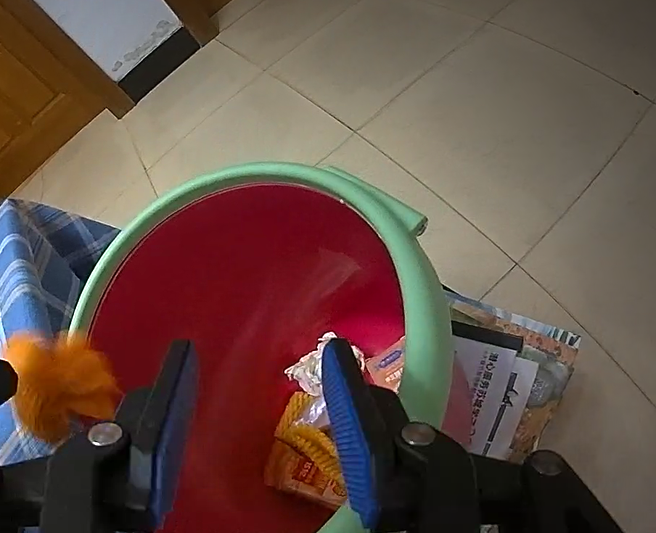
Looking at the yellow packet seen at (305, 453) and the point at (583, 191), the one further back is the point at (583, 191).
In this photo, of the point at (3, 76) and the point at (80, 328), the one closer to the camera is the point at (80, 328).
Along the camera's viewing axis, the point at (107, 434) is 7.6 centimeters out.
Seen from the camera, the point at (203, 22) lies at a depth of 153.3 centimeters.
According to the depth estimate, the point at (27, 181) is 175.8 centimeters from the camera.
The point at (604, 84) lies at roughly 77.7 centimeters from the camera.
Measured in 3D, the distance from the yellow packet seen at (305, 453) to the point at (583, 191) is 65.9 centimeters.
